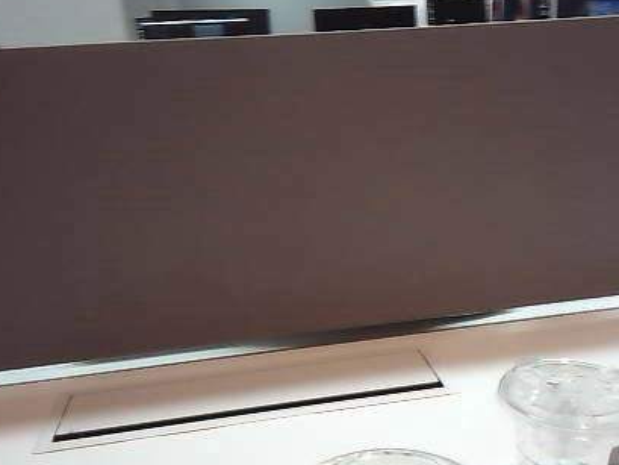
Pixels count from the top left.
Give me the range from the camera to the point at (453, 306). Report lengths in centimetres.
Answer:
80.1cm
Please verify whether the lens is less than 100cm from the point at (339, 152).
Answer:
yep
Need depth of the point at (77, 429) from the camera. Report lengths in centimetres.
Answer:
65.3cm
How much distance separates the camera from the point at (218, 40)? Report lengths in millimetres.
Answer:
664mm
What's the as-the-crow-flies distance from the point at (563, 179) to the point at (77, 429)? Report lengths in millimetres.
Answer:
574mm
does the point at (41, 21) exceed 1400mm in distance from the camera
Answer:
yep
